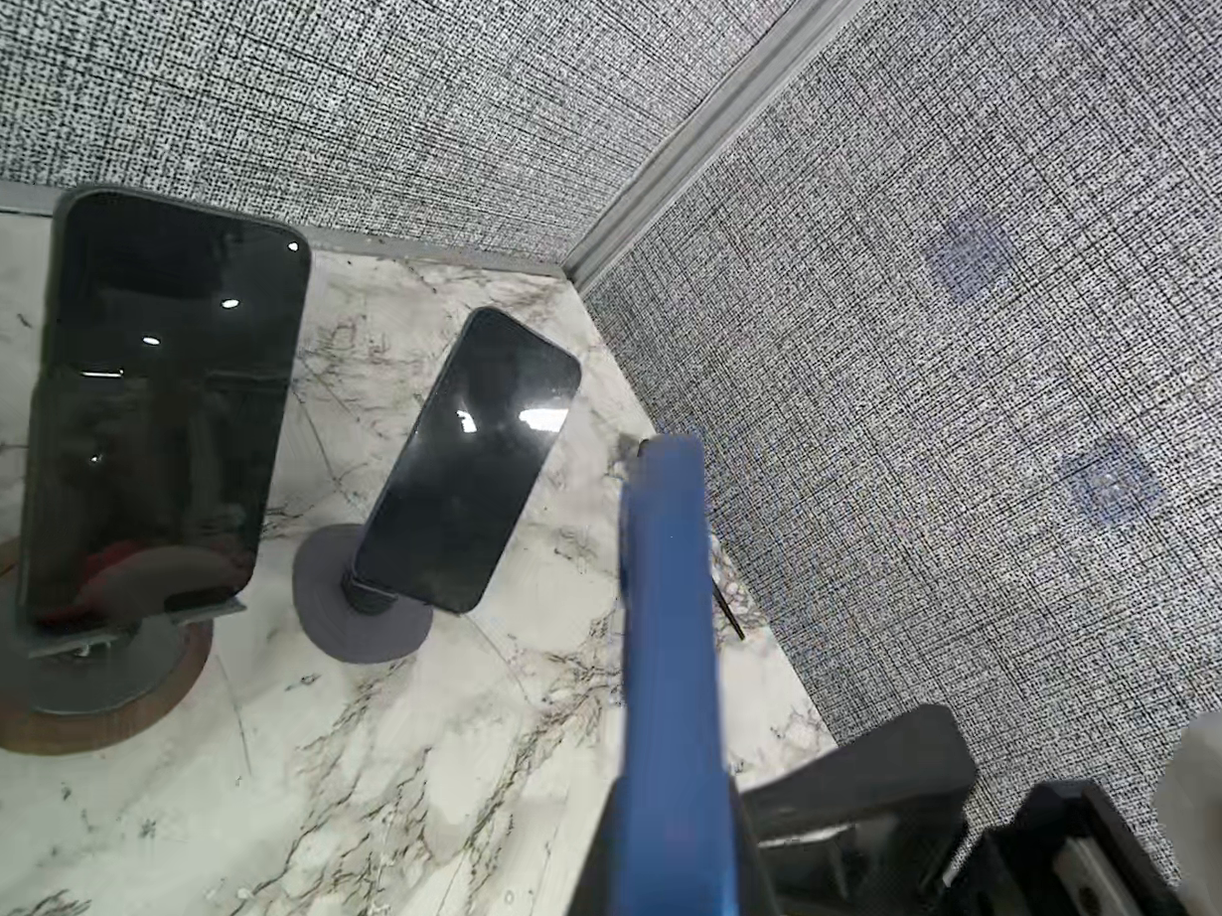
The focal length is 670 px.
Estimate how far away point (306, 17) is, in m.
0.42
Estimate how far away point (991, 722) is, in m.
0.68
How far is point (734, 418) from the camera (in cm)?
77.5
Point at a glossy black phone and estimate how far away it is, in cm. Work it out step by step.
Location: (172, 308)
Endpoints: (136, 619), (187, 205)
Apparent size = √((187 − 136)² + (619 − 205)²) = 417 px
Actual size ≈ 14.5 cm
Depth = focal length × actual size ÷ apparent size = 670 × 14.5 ÷ 417 = 23.3 cm
